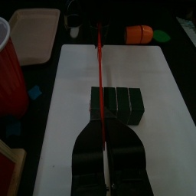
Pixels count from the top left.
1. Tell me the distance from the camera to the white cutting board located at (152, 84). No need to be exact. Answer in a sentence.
The camera is 11in from the white cutting board located at (152, 84).
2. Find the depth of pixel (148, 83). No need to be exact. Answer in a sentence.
It's roughly 11in from the lens.
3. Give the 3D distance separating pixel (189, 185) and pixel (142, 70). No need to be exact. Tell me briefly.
roughly 8in
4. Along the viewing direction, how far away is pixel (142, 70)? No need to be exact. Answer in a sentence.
It's 11in away.
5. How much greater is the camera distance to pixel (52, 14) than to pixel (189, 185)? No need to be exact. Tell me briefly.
9in farther.
